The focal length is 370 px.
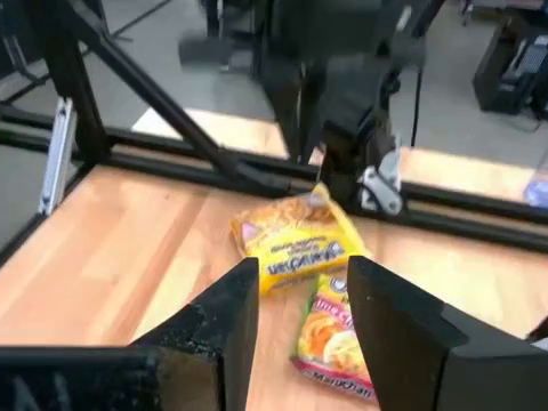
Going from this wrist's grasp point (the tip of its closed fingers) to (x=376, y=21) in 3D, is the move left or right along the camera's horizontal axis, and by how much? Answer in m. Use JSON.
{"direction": "right", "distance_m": 0.050}

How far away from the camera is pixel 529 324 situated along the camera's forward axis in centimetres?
39.7

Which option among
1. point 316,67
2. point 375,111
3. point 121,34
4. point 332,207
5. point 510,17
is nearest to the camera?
point 316,67

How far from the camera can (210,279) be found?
16.30 inches

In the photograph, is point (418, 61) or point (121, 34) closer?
point (418, 61)

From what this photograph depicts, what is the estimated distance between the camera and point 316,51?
0.232 meters

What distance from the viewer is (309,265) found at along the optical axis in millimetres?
401

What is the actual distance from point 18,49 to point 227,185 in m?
2.622

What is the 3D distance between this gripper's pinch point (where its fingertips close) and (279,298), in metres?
0.303

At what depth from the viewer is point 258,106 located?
2.236 m

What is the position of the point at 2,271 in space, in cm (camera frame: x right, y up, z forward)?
(-30.6, -7.4, 40.5)

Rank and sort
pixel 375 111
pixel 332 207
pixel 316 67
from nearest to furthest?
pixel 316 67, pixel 375 111, pixel 332 207

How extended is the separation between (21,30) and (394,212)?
2.823 m

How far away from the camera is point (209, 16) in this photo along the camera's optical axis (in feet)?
7.895

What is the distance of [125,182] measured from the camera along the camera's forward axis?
20.58 inches

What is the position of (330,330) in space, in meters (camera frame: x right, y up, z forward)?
(0.053, -0.117, 0.345)

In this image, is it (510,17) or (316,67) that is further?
(510,17)

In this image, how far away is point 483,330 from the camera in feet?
0.207

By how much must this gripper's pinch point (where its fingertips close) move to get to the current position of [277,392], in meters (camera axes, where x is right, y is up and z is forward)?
(-0.005, -0.150, 0.223)

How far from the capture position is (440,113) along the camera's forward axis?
7.712 ft

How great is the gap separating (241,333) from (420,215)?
0.455 m

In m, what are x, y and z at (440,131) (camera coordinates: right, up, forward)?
(0.982, 0.435, 2.197)

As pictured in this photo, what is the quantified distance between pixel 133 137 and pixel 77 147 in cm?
8.0

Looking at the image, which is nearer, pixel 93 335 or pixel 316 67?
pixel 316 67

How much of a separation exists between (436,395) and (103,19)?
339.7 cm

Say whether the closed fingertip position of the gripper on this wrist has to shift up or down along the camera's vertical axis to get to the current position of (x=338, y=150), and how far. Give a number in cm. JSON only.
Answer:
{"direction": "up", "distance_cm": 8.3}

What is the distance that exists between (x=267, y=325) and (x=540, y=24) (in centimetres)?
260.5
